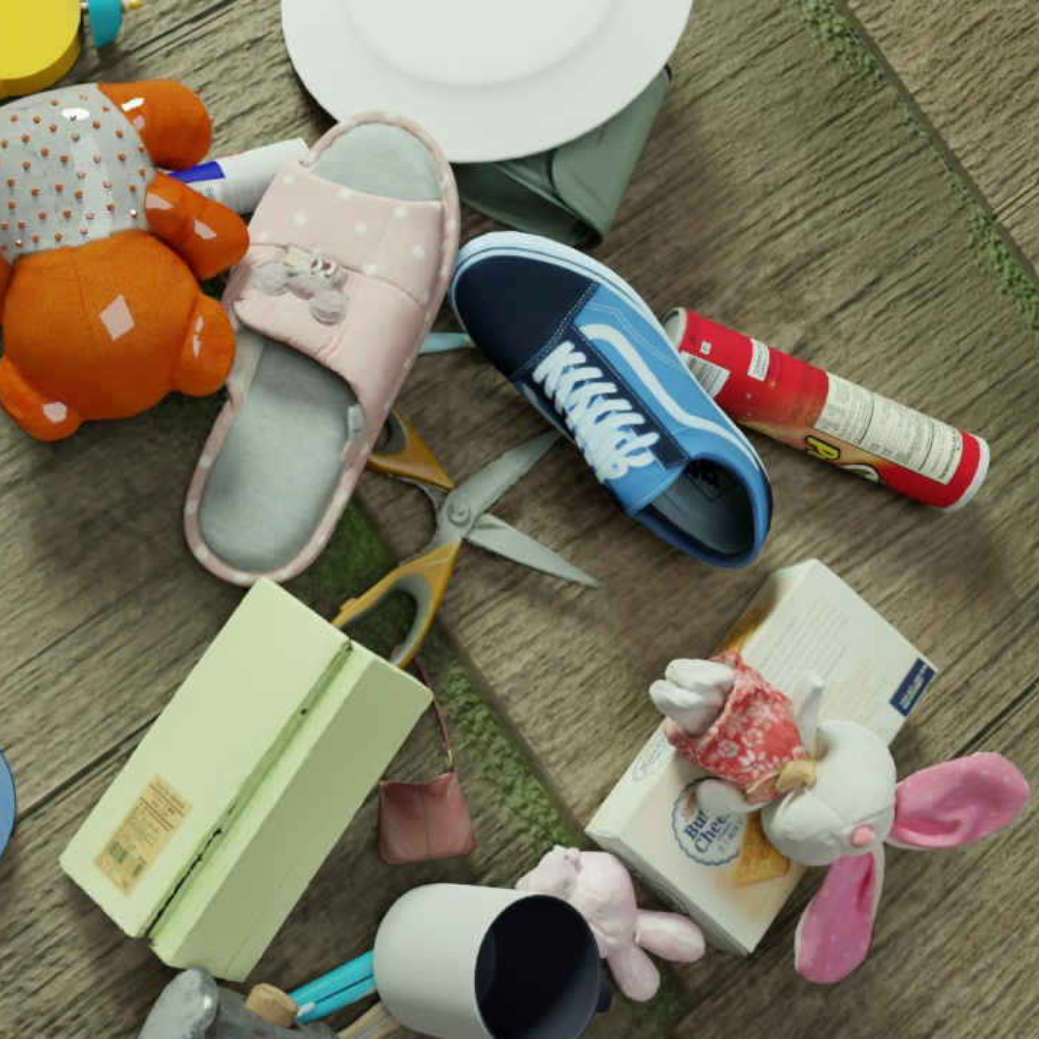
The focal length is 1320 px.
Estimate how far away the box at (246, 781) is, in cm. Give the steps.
Opposite edges: (337, 628), (128, 937)
Actual size: about 19.2 cm
Size in pixels = sqrt((337 - 128)^2 + (937 - 628)^2) = 373 px
Depth = focal length * actual size / size in pixels = 1320 * 19.2 / 373 = 67.9 cm
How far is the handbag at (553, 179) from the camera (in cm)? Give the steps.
Opposite edges: (456, 184), (669, 86)
Actual size: about 14.0 cm
Size in pixels = sqrt((669 - 456)^2 + (184 - 86)^2) = 234 px
Depth = focal length * actual size / size in pixels = 1320 * 14.0 / 234 = 79.0 cm
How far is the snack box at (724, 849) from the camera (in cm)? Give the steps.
Opposite edges: (873, 607), (663, 902)
Actual size: about 21.1 cm
Size in pixels = sqrt((873 - 663)^2 + (902 - 607)^2) = 362 px
Depth = focal length * actual size / size in pixels = 1320 * 21.1 / 362 = 76.9 cm
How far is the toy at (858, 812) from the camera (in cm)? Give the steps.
Opposite edges: (649, 688), (873, 925)
Actual size: about 17.2 cm
Size in pixels = sqrt((873 - 649)^2 + (925 - 688)^2) = 326 px
Depth = focal length * actual size / size in pixels = 1320 * 17.2 / 326 = 69.6 cm
